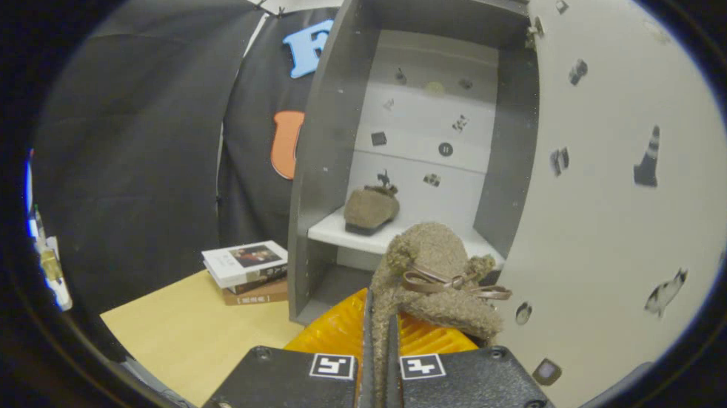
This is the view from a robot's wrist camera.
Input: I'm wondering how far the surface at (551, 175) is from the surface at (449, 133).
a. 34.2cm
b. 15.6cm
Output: a
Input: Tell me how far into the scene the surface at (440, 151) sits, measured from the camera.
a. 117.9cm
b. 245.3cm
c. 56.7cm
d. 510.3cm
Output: c
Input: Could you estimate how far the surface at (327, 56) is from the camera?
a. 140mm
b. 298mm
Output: b
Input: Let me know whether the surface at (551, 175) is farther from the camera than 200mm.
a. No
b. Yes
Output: b
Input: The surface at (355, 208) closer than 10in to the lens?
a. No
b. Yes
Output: a
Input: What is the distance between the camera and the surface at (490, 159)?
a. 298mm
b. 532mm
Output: b
